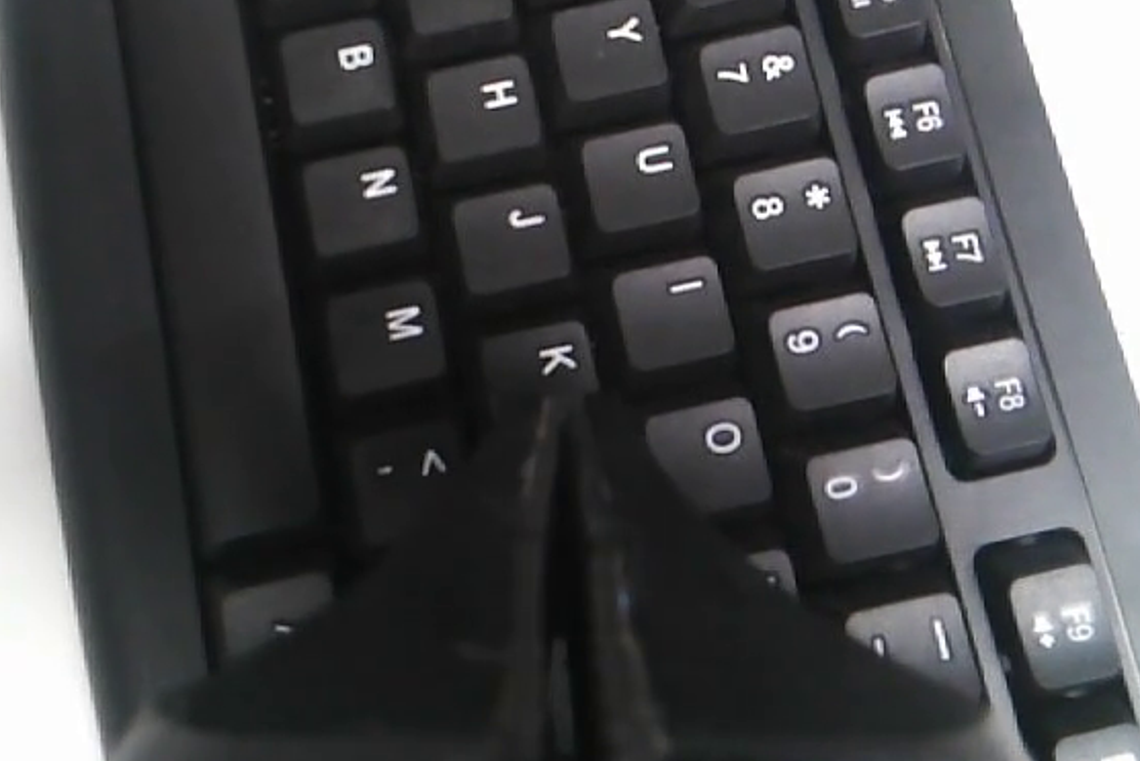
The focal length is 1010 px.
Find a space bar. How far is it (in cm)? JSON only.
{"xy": [249, 458], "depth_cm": 13.2}
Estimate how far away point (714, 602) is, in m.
0.072
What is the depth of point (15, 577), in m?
0.144
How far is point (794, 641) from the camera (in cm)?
6.6
